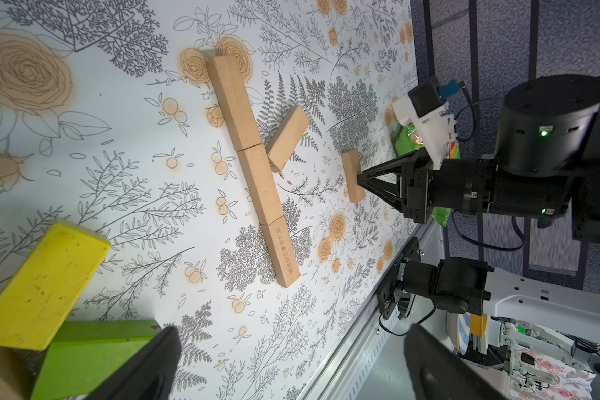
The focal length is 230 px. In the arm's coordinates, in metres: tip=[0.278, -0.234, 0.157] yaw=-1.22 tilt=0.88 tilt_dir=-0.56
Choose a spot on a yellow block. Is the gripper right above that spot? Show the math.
Yellow block: at (22, 320)
Spot straight below the gripper: (176, 272)
Gap right in the picture ≈ -0.083 m
Gap up in the picture ≈ -0.003 m
Picture right, in the arm's axes = (cos(yaw), sin(yaw)) = (cos(-1.22), sin(-1.22)) = (0.344, -0.939)
Picture up, in the arm's axes = (-sin(yaw), cos(yaw)) = (0.939, 0.344)
Move = gap right * picture right + gap up * picture up = -0.083 * (0.344, -0.939) + (-0.003) * (0.939, 0.344) = (-0.031, 0.077) m
Target = tip + move = (0.278, -0.234) + (-0.031, 0.077) = (0.247, -0.157) m
Length of the move = sqrt((-0.031)^2 + 0.077^2) = 0.083 m
Lined up (within 0.02 m)? 0.083 >= 0.02, so no
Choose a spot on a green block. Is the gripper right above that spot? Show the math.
Green block: at (91, 347)
Spot straight below the gripper: (176, 272)
Gap right in the picture ≈ -0.056 m
Gap up in the picture ≈ -0.027 m
Picture right, in the arm's axes = (cos(yaw), sin(yaw)) = (cos(-1.22), sin(-1.22)) = (0.344, -0.939)
Picture up, in the arm's axes = (-sin(yaw), cos(yaw)) = (0.939, 0.344)
Move = gap right * picture right + gap up * picture up = -0.056 * (0.344, -0.939) + (-0.027) * (0.939, 0.344) = (-0.045, 0.043) m
Target = tip + move = (0.278, -0.234) + (-0.045, 0.043) = (0.233, -0.191) m
Length of the move = sqrt((-0.045)^2 + 0.043^2) = 0.062 m
Lined up (within 0.02 m)? 0.062 >= 0.02, so no
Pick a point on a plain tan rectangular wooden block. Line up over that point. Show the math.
Plain tan rectangular wooden block: at (293, 126)
Spot straight below the gripper: (176, 272)
Gap right in the picture ≈ 0.115 m
Gap up in the picture ≈ 0.137 m
Picture right, in the arm's axes = (cos(yaw), sin(yaw)) = (cos(-1.22), sin(-1.22)) = (0.344, -0.939)
Picture up, in the arm's axes = (-sin(yaw), cos(yaw)) = (0.939, 0.344)
Move = gap right * picture right + gap up * picture up = 0.115 * (0.344, -0.939) + 0.137 * (0.939, 0.344) = (0.168, -0.061) m
Target = tip + move = (0.278, -0.234) + (0.168, -0.061) = (0.446, -0.295) m
Length of the move = sqrt(0.168^2 + (-0.061)^2) = 0.179 m
Lined up already (within 0.02 m)? 0.179 >= 0.02, so no
